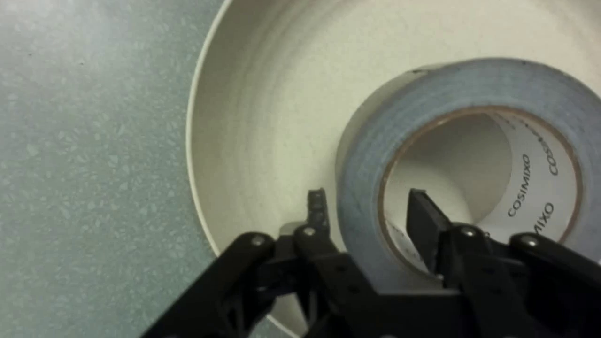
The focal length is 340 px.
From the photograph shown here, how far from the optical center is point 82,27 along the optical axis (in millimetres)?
195

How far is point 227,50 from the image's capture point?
0.566ft

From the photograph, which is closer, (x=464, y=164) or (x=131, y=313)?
(x=464, y=164)

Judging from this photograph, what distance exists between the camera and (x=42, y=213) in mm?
228

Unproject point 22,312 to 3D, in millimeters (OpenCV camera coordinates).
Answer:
(-204, 104, 252)

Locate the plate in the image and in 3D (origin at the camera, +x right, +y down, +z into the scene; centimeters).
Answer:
(263, 117), at (-2.2, -3.0, 19.6)

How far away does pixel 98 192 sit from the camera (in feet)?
0.726

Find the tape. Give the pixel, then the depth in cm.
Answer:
(474,84), 13.9 cm

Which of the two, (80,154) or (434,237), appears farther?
(80,154)

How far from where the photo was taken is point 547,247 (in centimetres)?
11.3

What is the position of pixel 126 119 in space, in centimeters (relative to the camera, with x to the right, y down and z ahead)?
(-10.5, -3.1, 20.7)

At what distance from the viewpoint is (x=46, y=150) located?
0.709 ft

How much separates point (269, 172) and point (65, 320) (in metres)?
0.193

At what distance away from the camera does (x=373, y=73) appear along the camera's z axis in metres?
0.187

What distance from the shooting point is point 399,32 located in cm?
18.1

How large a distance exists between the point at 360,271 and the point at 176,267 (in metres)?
0.174

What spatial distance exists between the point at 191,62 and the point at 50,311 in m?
0.210

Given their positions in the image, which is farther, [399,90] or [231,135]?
[231,135]

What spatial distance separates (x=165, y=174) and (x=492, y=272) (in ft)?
0.603
